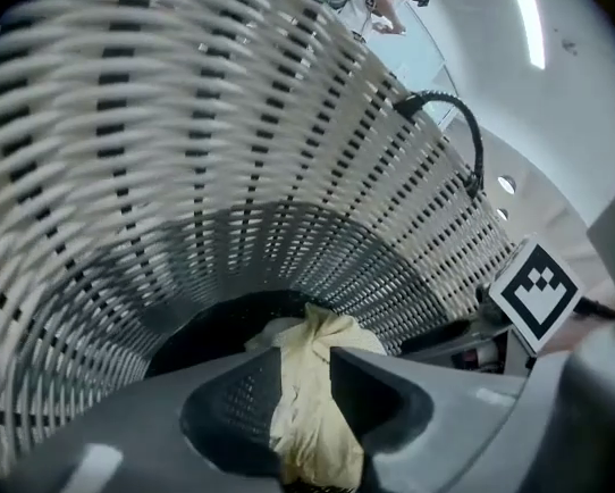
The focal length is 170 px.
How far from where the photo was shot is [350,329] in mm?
269

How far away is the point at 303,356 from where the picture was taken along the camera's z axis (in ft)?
0.773

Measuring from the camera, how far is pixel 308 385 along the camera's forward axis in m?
0.204

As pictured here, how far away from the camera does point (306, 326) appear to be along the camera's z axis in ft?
0.875

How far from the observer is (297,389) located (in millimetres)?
197

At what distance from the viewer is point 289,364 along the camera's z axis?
223 mm

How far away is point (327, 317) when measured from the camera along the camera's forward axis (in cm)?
27.9

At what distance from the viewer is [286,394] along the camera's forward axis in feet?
0.601
